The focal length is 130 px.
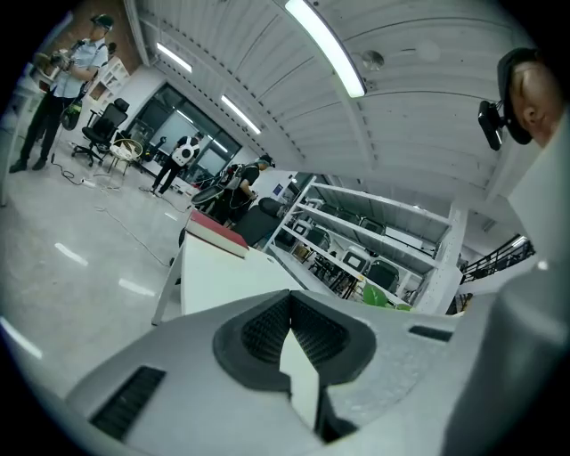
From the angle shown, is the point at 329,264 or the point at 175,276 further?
the point at 329,264

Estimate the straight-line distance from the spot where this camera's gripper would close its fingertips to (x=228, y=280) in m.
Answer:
0.304

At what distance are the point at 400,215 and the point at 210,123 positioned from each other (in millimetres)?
5091

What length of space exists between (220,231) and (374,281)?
52.25 inches

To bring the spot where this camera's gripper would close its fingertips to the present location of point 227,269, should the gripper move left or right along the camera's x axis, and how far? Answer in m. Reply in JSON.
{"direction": "left", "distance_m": 0.193}

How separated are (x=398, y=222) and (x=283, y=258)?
1540mm

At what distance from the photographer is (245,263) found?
52.7 cm

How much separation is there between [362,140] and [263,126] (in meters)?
2.549

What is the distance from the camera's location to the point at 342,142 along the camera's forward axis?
6.890 feet

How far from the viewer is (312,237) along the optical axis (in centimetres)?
178.9

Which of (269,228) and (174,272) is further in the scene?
(269,228)

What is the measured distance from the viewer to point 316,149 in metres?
2.709

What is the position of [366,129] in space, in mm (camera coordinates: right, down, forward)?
(1165, -1414, 1533)

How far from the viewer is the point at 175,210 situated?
2.209 metres

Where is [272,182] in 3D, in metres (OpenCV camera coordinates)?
(-0.531, -1.656, 4.843)

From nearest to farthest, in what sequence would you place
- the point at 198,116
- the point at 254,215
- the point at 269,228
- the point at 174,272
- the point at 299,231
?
the point at 174,272 → the point at 269,228 → the point at 254,215 → the point at 299,231 → the point at 198,116

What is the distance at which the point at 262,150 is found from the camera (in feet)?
13.853

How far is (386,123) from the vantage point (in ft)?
4.100

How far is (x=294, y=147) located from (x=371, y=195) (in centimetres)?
252.8

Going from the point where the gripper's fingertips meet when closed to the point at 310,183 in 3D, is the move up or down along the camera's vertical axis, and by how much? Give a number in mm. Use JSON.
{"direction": "up", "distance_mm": 735}

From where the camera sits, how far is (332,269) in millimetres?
3747

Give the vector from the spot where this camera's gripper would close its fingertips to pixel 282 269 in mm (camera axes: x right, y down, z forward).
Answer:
(-30, 208, 683)

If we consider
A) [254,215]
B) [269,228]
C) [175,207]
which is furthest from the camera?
[175,207]

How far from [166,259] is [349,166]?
3.226 metres

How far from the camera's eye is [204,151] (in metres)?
3.457

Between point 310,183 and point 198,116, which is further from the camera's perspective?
point 198,116

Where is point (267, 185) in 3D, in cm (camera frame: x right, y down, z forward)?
(-69.1, -151.1, 481.3)
